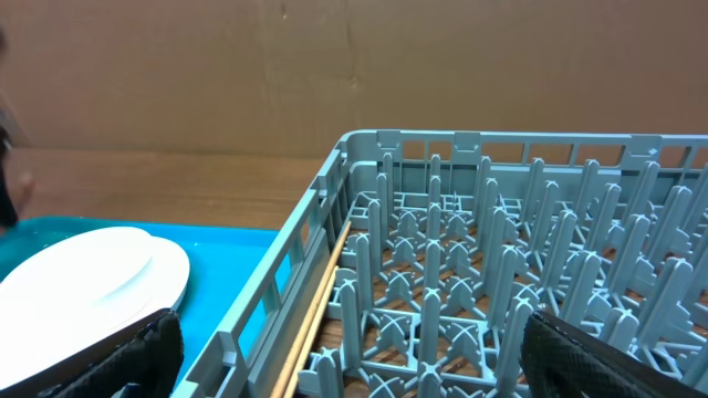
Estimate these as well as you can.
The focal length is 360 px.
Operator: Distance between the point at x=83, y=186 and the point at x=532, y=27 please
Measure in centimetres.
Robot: 74.2
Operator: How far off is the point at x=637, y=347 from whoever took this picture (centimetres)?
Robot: 26.2
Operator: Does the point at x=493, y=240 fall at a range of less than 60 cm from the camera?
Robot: Yes
